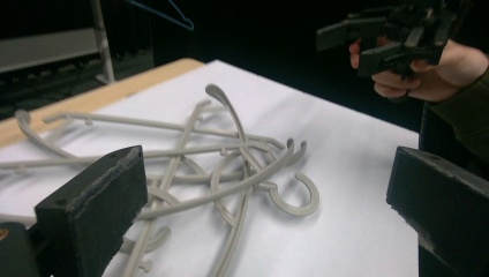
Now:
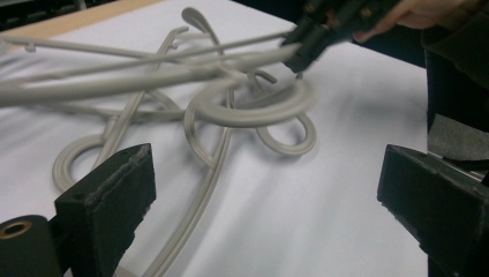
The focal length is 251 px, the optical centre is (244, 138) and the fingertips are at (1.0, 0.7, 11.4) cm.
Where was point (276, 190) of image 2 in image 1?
[288, 248]
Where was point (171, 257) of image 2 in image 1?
out of view
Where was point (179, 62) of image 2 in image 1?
[204, 133]
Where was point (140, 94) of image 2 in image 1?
[175, 162]
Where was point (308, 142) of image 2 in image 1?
[313, 203]
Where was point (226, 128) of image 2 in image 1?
[245, 191]
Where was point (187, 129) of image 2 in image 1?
[213, 191]
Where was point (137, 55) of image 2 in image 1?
[170, 127]
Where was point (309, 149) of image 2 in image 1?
[314, 209]
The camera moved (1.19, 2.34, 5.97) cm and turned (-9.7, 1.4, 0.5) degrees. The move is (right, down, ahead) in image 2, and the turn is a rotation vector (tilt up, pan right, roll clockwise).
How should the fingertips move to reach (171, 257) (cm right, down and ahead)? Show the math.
Match in image 1: out of view, so can't triangulate
Depth by eye ≈ 18.0 cm
Right of the camera = (x − centre x) × depth ÷ focal length = (171 − 244) × 18.0 ÷ 251 = -5.2 cm
Down from the camera = (y − centre y) × depth ÷ focal length = (257 − 138) × 18.0 ÷ 251 = 8.5 cm
Offset = (right, down, depth) − fingertips = (-5.2, 8.5, 18.0) − (1.0, 0.7, 11.4) = (-6.2, 7.8, 6.6) cm
Would the fingertips close on that exact spot? no
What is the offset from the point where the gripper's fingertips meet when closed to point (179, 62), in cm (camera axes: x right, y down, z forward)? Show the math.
Match in image 1: (204, 133)
Lens distortion: small
Corrected for the turn = (204, 133) rotated by (9.7, -1.4, -0.5) degrees = (197, 90)
Disparity in y = 90 − 62 = 28 px
Pixels from centre = 90 − 138 = -48 px
Depth = (focal length × move down − pixels from centre × move ahead) ÷ disparity = (251 × 2.34 − (-48) × 5.97) ÷ 28 = (587.34 − (-286.56)) ÷ 28 = 873.9 ÷ 28 = 31.2 cm
Right of the camera = (x − centre x) × depth ÷ focal length = (179 − 244) × 31.2 ÷ 251 = -8.1 cm
Down from the camera = (y − centre y) × depth ÷ focal length = (62 − 138) × 31.2 ÷ 251 = -9.4 cm
Offset = (right, down, depth) − fingertips = (-8.1, -9.4, 31.2) − (1.0, 0.7, 11.4) = (-9.1, -10.1, 19.8) cm
Would the fingertips close on that exact spot? no
